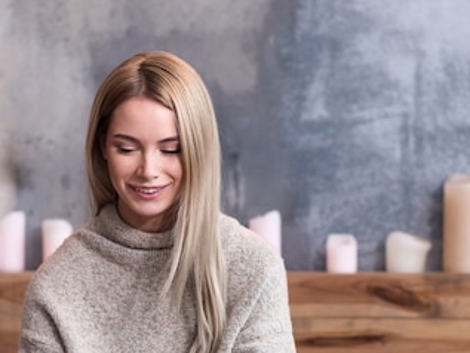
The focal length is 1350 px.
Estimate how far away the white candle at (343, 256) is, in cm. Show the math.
Endpoints: (341, 233), (341, 273)
Physical span ~ 9.5 cm
Apparent span = 273 - 233 = 40 px
Distance from the camera = focal length * physical span / apparent span = 1350 * 9.5 / 40 = 320.6 cm
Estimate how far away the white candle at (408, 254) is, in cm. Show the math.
Endpoints: (384, 247), (431, 246)
Physical span ~ 11.1 cm
Apparent span = sqrt((431 - 384)**2 + (247 - 246)**2) = 47 px
Distance from the camera = focal length * physical span / apparent span = 1350 * 11.1 / 47 = 318.8 cm
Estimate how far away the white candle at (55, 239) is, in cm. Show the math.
Endpoints: (45, 219), (45, 260)
Physical span ~ 10.1 cm
Apparent span = 260 - 219 = 41 px
Distance from the camera = focal length * physical span / apparent span = 1350 * 10.1 / 41 = 332.6 cm
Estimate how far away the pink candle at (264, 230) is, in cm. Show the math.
Endpoints: (277, 210), (277, 251)
Physical span ~ 9.9 cm
Apparent span = 251 - 210 = 41 px
Distance from the camera = focal length * physical span / apparent span = 1350 * 9.9 / 41 = 326.0 cm
